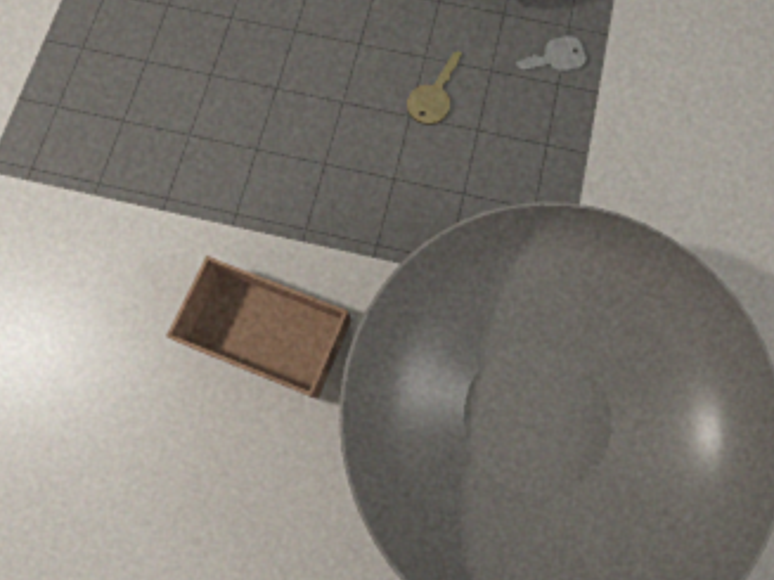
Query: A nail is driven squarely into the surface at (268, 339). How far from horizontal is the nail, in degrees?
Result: 90
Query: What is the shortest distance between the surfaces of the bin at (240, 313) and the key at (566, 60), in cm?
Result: 19.1
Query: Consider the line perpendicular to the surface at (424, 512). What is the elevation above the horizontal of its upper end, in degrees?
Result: 55
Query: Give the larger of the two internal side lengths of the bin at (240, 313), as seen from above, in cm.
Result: 7.9
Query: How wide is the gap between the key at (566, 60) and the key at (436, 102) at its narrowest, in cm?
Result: 3.5
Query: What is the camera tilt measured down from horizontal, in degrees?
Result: 76
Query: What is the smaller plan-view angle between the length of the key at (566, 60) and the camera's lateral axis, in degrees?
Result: 14
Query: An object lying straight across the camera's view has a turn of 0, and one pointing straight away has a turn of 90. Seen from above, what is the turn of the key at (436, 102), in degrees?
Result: 70
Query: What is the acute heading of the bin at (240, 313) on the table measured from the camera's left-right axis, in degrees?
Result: 22
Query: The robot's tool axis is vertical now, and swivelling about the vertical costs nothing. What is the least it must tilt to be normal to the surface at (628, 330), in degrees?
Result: 29
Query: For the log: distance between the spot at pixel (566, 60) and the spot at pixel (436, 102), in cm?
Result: 8.8
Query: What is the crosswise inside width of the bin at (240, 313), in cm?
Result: 4.4
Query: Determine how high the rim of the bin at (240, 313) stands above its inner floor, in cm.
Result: 2.5
